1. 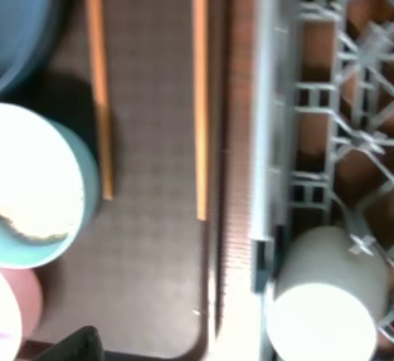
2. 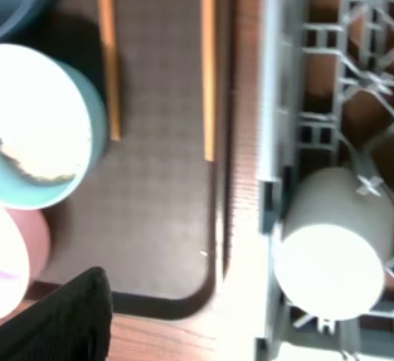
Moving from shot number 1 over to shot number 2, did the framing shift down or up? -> Down.
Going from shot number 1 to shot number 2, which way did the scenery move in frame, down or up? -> Up.
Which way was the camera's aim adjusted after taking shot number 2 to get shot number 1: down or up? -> Up.
